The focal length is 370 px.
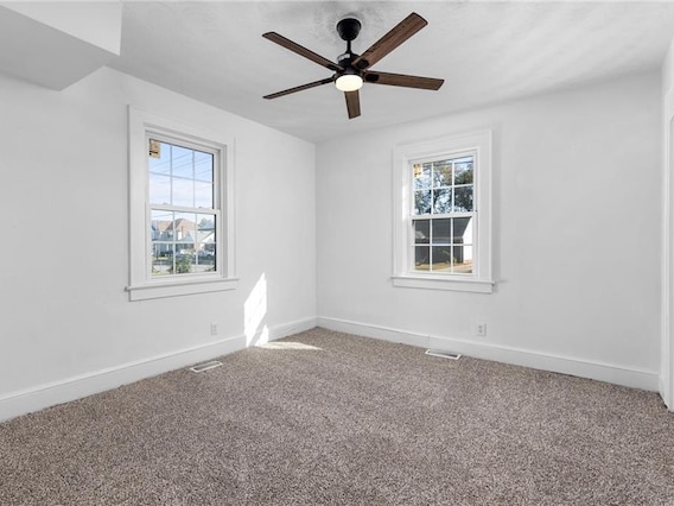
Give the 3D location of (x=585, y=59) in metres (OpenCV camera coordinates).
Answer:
(1.83, -1.42, 2.76)

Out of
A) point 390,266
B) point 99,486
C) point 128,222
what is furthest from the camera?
point 390,266

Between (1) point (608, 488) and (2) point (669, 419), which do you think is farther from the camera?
(2) point (669, 419)

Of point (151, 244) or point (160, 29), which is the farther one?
point (151, 244)

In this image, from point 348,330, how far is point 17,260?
3364mm

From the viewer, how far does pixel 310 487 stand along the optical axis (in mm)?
1745

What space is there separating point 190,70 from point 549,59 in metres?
2.74

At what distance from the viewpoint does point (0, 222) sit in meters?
2.31

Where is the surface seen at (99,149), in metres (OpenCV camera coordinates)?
(-1.85, -0.81, 2.80)

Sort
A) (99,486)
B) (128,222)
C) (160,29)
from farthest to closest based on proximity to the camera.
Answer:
(128,222) > (160,29) > (99,486)

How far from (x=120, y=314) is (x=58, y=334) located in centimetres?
44

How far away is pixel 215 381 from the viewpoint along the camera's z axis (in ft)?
10.00

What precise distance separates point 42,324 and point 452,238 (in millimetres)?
3703

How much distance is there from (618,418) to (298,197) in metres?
3.73

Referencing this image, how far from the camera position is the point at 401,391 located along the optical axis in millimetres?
2895

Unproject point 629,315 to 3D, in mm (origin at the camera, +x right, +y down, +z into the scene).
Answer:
(2368, 506, 3051)

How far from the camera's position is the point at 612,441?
219cm

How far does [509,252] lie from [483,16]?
82.5 inches

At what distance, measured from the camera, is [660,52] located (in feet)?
8.79

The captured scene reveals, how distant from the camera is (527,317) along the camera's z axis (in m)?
3.50

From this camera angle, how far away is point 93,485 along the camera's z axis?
1.73 m

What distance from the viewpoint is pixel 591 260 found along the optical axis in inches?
126
